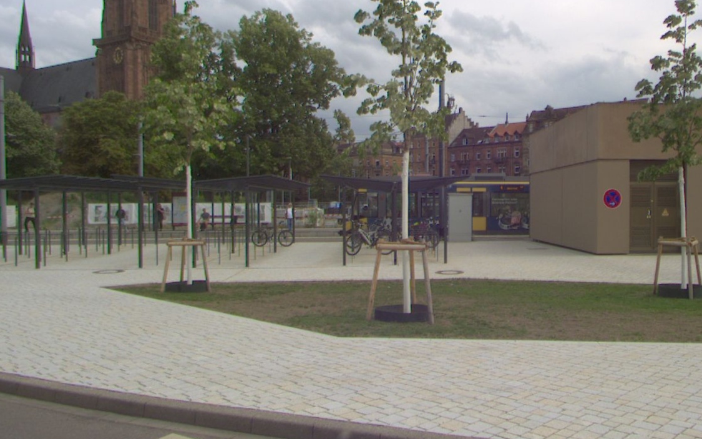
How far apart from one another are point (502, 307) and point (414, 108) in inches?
162

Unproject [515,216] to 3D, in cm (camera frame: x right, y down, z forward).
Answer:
(847, -16, 3083)

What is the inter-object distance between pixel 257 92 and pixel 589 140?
46315mm

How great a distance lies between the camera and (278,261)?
1973 centimetres

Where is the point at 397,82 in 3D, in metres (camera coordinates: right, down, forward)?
(0.76, -2.10, 9.74)

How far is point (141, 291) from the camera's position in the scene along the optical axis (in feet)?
42.9

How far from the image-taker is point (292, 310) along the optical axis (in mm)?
10579

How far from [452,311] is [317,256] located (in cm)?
1065

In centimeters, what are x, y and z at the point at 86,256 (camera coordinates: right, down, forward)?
(-868, 118, 2185)

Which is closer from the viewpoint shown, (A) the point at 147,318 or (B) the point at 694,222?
(A) the point at 147,318

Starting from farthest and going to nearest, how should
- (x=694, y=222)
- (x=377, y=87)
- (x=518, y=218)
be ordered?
(x=518, y=218), (x=694, y=222), (x=377, y=87)

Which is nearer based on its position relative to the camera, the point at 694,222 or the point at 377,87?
the point at 377,87

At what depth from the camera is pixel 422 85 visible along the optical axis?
9.18m

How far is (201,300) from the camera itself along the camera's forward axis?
39.1 feet

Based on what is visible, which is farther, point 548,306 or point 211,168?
point 211,168

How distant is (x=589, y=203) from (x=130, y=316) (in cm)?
1438

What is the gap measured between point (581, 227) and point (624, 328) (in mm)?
12208

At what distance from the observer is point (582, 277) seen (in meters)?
14.6

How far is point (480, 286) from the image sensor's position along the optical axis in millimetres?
14202

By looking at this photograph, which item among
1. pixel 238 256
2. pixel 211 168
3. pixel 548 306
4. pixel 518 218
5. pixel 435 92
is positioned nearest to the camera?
pixel 435 92

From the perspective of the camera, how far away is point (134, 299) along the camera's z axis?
38.3ft

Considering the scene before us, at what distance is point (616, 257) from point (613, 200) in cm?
171

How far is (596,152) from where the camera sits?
59.4ft
